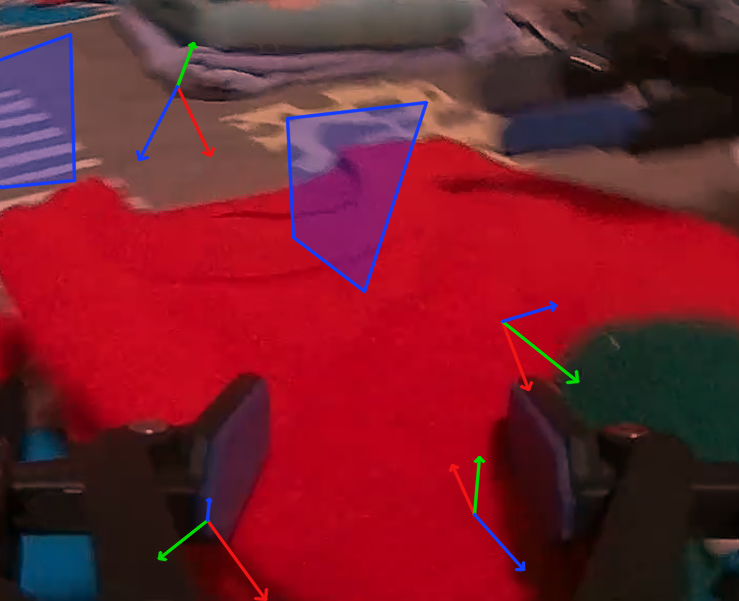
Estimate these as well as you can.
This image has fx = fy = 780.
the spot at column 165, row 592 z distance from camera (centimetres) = 6.6
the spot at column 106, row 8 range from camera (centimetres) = 58.6
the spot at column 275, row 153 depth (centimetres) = 36.4
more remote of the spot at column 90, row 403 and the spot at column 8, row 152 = spot at column 8, row 152
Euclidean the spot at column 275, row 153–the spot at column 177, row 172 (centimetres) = 5.1
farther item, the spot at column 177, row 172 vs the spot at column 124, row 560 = spot at column 177, row 172
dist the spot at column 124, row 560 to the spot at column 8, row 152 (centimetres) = 31.4
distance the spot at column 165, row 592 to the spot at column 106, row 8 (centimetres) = 61.6
